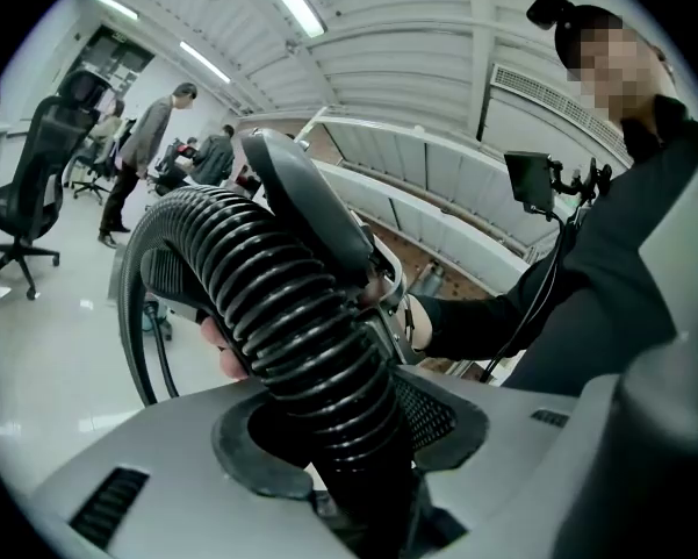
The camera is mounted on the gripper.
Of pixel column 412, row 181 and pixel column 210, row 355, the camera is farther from pixel column 412, row 181.
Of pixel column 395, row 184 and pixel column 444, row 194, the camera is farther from pixel column 395, row 184.
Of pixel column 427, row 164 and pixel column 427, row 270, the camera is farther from pixel column 427, row 164.
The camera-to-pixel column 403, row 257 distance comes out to 1.49 m.
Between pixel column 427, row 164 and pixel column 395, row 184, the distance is 0.53 m.
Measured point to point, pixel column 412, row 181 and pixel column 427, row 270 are 1.00 m apart.
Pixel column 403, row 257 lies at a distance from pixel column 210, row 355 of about 1.70 m.
